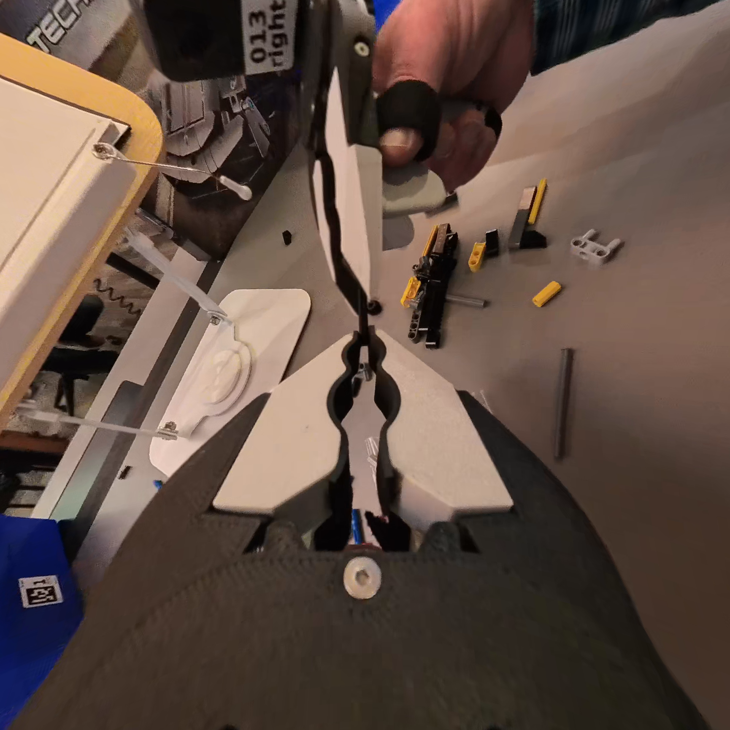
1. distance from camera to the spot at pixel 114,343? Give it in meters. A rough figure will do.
about 2.38 m
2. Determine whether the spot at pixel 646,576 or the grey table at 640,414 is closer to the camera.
the spot at pixel 646,576
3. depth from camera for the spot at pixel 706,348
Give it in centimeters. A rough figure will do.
about 15 cm
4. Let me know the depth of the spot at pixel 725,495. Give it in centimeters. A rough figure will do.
about 13 cm
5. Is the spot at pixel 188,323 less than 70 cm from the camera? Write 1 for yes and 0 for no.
1
